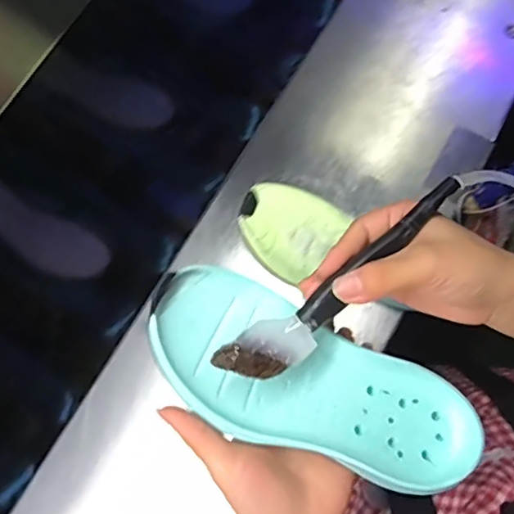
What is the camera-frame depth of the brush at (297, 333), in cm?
31.1
